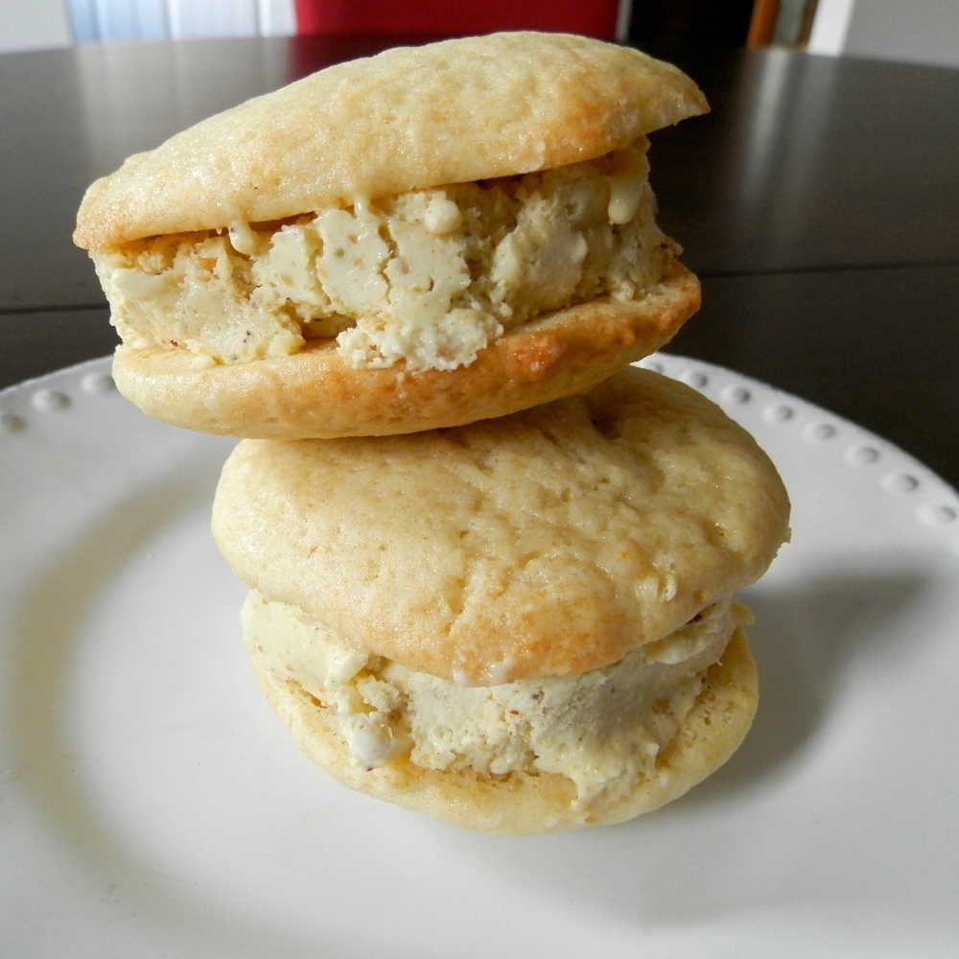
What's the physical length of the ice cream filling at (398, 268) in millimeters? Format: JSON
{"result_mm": 63}
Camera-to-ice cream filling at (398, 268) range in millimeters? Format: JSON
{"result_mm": 165}
